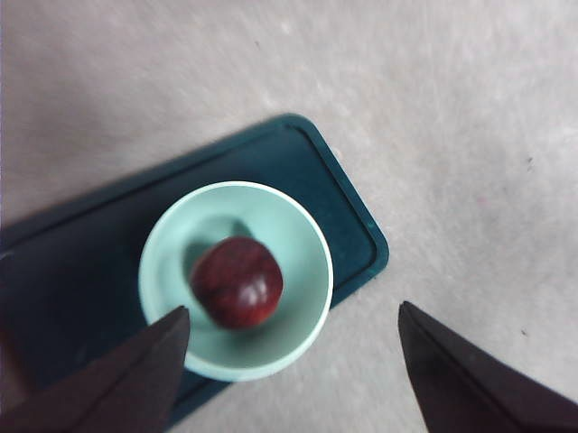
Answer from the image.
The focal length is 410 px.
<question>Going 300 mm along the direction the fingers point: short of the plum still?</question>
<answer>No.</answer>
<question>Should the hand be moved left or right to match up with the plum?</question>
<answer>Left.</answer>
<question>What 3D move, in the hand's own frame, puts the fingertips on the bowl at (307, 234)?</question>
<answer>Right 7 mm, down 44 mm, forward 165 mm.</answer>
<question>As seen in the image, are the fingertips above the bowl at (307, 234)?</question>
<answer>No.</answer>
